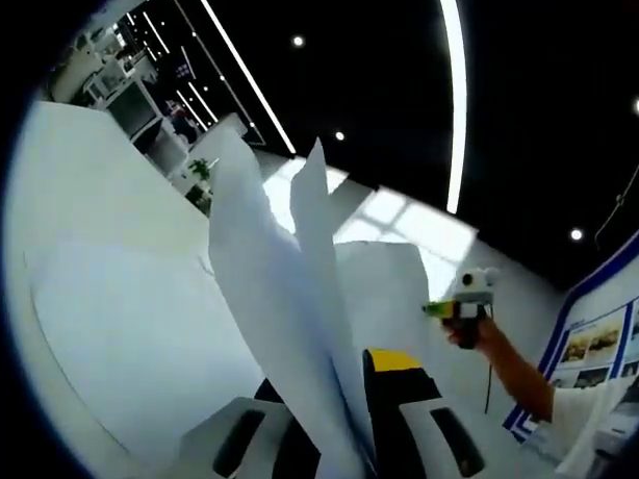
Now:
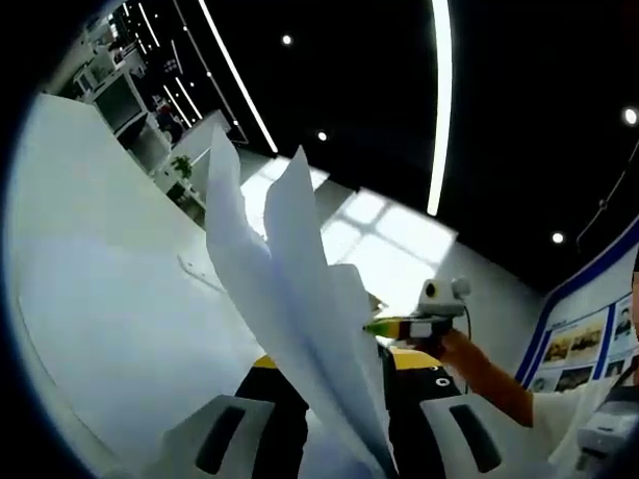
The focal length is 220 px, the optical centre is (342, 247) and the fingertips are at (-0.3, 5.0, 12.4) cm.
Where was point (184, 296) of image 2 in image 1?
[203, 298]
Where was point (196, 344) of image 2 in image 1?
[215, 346]
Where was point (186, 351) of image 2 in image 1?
[206, 354]
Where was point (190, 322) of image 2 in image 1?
[210, 324]
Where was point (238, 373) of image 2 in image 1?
[257, 374]
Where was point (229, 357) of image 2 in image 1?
[248, 359]
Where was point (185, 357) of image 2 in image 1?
[205, 360]
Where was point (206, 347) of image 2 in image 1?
[225, 350]
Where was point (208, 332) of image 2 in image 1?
[228, 334]
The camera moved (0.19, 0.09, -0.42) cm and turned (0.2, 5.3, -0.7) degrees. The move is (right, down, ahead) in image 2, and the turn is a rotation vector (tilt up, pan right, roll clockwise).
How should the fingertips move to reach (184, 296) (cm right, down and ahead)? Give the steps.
In image 1: (203, 298)
Lens distortion: too large to triangulate
Depth ≈ 22.7 cm
Right of the camera ≈ -20.6 cm
Down from the camera ≈ 6.4 cm
Offset = (right, down, depth) - fingertips = (-20.6, 6.4, 22.7) - (-0.3, 5.0, 12.4) = (-20.3, 1.4, 10.3) cm
Would the fingertips close on that exact spot? no
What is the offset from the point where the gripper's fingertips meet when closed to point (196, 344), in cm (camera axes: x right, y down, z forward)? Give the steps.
In image 1: (215, 346)
Lens distortion: too large to triangulate
Depth ≈ 16.3 cm
Right of the camera ≈ -14.3 cm
Down from the camera ≈ 9.5 cm
Offset = (right, down, depth) - fingertips = (-14.3, 9.5, 16.3) - (-0.3, 5.0, 12.4) = (-14.0, 4.5, 3.9) cm
Would the fingertips close on that exact spot? no
